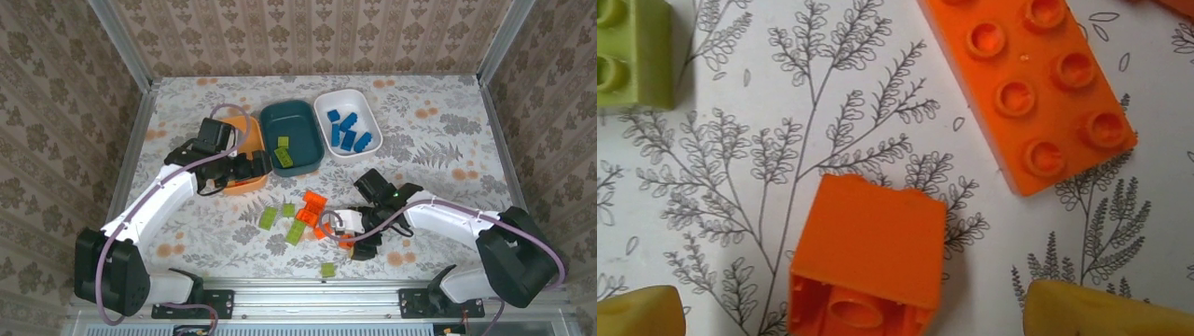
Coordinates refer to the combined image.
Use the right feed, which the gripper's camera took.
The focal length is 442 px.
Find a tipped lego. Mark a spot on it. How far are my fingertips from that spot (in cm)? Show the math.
Where the fingertips would meet: pixel (853, 304), depth ≈ 9.3 cm
Tipped lego: pixel (867, 262), depth ≈ 9.5 cm
Ahead = object depth - fingertip depth = 9.5 - 9.3 = 0.2 cm
Right of the fingertips ≈ 0.3 cm
Down from the fingertips ≈ -0.9 cm
Straight-line distance = sqrt(ahead^2 + right^2 + down^2) = sqrt(0.2^2 + 0.3^2 + (-0.9)^2) = 1.0 cm
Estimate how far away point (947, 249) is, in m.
0.12
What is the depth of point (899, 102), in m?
0.12
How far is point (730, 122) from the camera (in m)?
0.12
